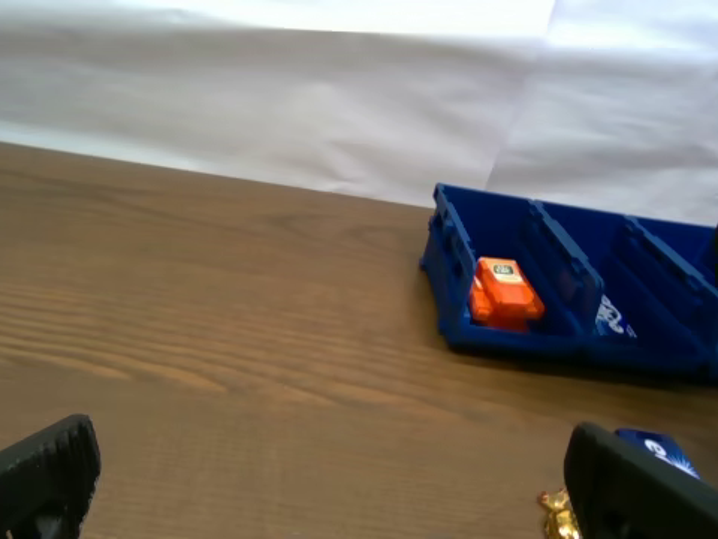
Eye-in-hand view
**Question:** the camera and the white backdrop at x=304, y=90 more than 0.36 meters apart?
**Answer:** yes

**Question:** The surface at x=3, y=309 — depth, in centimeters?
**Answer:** In this image, the depth of the surface at x=3, y=309 is roughly 33 centimeters.

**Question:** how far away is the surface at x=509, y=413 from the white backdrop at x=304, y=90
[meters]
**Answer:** The Euclidean distance from the white backdrop at x=304, y=90 to the surface at x=509, y=413 measures 0.41 meters.

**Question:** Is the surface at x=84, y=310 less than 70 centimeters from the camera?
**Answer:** yes

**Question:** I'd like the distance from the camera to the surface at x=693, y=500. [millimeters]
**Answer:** The surface at x=693, y=500 is at a depth of 67 millimeters.

